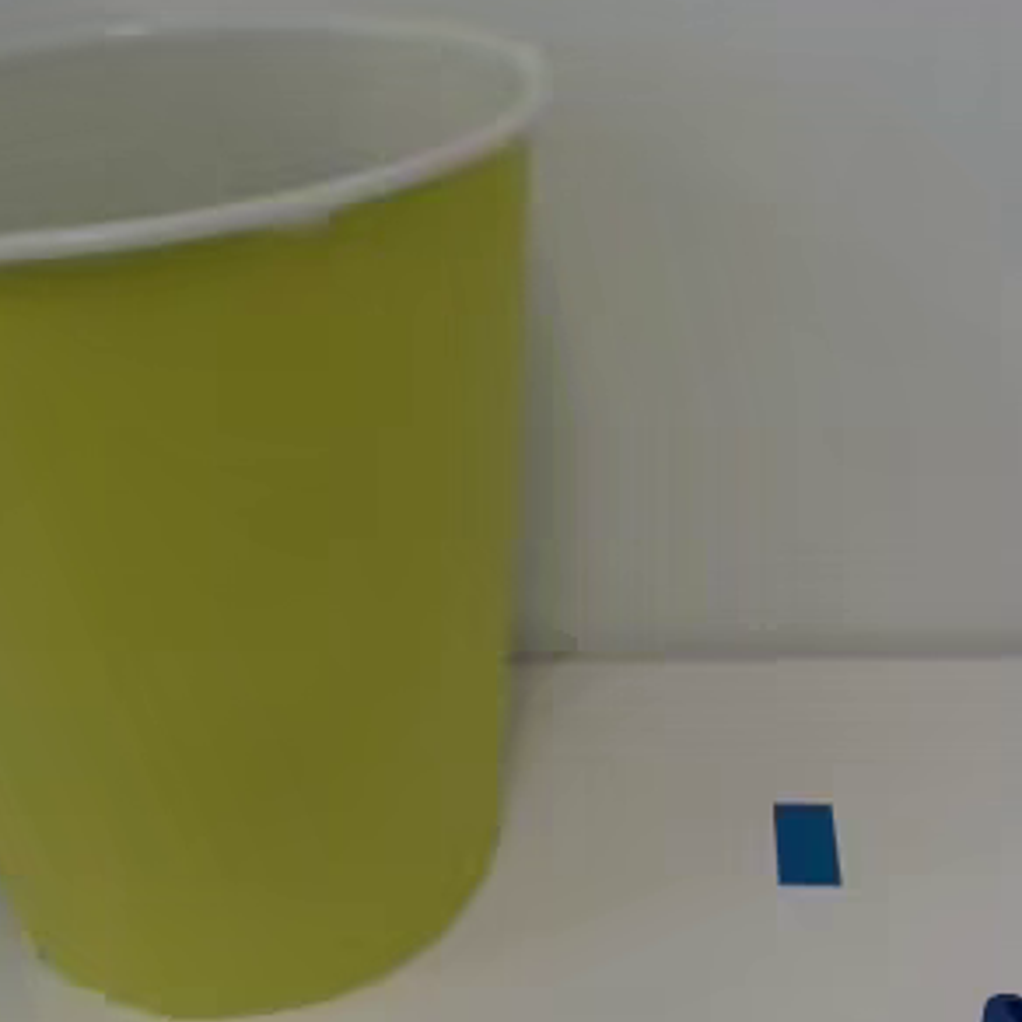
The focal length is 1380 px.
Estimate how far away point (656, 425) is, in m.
0.47
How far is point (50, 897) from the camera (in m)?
0.36
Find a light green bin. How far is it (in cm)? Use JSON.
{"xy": [180, 509], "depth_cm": 27.8}
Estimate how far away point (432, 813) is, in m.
0.38
